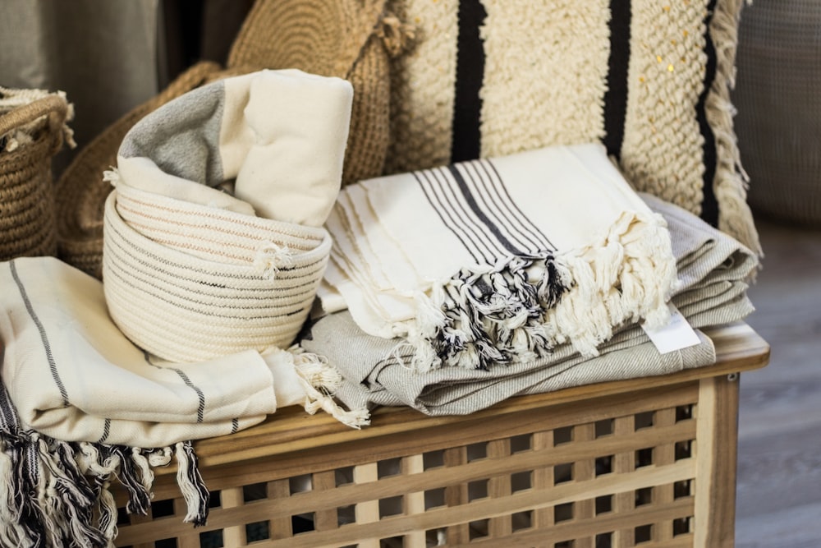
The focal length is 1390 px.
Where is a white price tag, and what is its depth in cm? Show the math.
Pixel: (673, 333)
Edge pixels: (648, 336), (694, 331)
Span in pixels = √((694 − 648)² + (336 − 331)²) = 46 px
Actual span ≈ 4.7 cm
Distance from the camera = focal length × actual span ÷ span in pixels = 1390 × 4.7 ÷ 46 = 142.0 cm
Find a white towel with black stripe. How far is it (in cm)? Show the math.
Pixel: (499, 257)
Edge pixels: (329, 264), (669, 250)
Span in pixels = √((669 − 329)² + (264 − 250)²) = 340 px
Actual span ≈ 34.0 cm
Distance from the camera = focal length × actual span ÷ span in pixels = 1390 × 34.0 ÷ 340 = 139.0 cm
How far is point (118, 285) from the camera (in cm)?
138.6
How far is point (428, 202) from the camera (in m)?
1.510
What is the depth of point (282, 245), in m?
1.357
